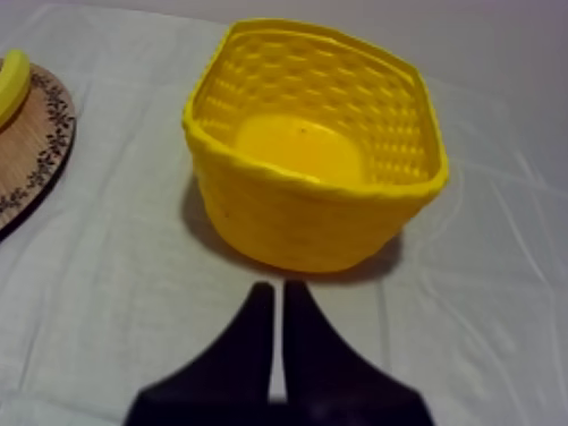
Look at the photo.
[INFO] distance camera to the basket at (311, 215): 26.6 centimetres
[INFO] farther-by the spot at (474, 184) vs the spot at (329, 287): 13.6 centimetres
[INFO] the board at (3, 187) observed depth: 30.7 centimetres
